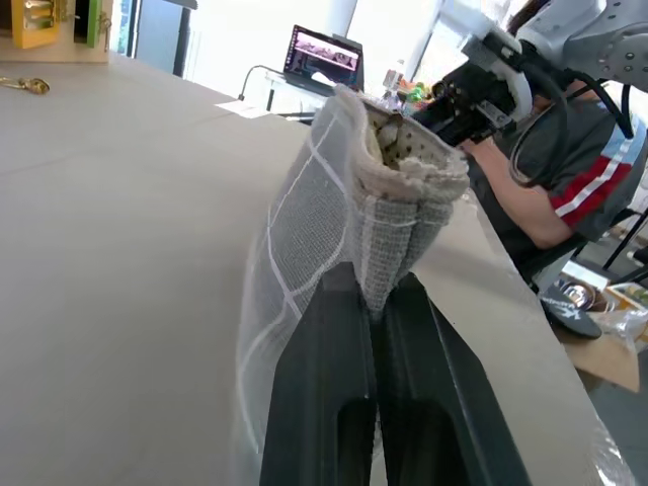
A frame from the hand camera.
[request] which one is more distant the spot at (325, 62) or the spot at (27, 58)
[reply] the spot at (325, 62)
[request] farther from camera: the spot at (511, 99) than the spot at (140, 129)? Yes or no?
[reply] no
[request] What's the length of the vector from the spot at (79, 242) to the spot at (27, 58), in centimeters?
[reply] 41 centimetres
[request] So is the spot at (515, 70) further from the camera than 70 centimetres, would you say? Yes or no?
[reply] no
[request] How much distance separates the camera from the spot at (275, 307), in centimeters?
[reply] 14 centimetres
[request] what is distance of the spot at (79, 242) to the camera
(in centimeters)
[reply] 21 centimetres
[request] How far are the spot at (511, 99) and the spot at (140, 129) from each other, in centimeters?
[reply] 35 centimetres
